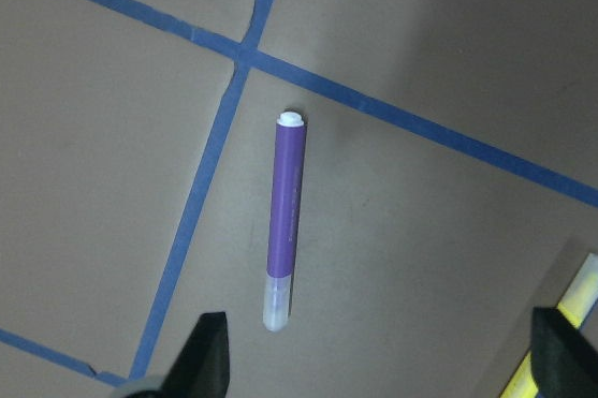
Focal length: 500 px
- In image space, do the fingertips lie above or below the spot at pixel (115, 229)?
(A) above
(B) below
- B
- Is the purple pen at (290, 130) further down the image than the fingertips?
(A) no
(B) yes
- A
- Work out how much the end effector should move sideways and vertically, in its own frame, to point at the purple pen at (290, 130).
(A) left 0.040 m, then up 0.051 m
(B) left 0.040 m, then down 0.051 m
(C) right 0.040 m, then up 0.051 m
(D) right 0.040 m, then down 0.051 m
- A
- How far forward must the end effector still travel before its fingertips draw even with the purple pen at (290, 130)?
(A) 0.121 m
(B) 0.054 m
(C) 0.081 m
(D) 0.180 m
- A
